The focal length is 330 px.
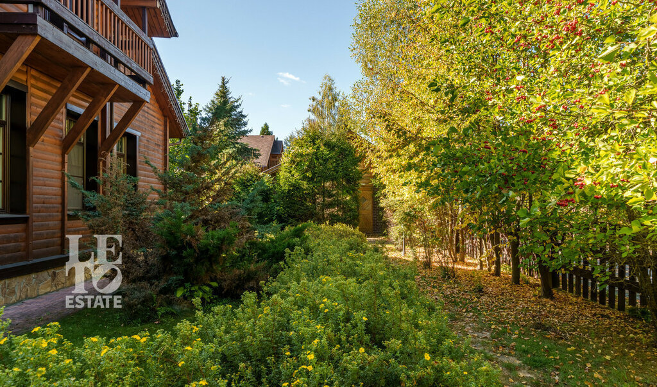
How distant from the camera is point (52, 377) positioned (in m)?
1.64

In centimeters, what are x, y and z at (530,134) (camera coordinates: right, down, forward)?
(207, -60, 339)

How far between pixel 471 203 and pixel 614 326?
265cm

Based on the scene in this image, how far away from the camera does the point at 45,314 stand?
421cm

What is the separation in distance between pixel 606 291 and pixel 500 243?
7.43 ft

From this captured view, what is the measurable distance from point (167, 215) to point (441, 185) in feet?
12.5

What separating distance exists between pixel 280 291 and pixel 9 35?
4582mm

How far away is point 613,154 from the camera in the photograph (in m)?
2.24

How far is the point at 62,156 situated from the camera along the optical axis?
233 inches

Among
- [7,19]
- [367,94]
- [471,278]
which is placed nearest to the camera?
[7,19]

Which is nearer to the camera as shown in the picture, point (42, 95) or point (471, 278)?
point (42, 95)

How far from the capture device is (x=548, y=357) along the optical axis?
390 cm

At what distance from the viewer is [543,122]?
3219 mm

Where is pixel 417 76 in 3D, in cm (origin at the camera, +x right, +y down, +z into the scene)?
(224, -296, 834)

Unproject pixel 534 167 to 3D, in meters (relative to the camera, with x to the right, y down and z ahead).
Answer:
(2.12, -0.26, 3.41)

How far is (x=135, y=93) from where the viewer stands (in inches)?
251

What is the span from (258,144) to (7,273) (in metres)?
27.2

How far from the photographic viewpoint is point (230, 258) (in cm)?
474

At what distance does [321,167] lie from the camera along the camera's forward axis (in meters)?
13.9

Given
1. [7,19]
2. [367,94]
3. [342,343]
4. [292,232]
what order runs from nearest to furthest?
[342,343] < [7,19] < [292,232] < [367,94]

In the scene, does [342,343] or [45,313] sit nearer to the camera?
[342,343]

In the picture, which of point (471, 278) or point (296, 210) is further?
point (296, 210)

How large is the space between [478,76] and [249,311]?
15.2ft
